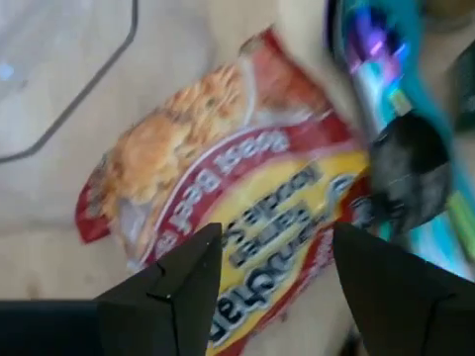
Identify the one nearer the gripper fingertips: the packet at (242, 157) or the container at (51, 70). packet
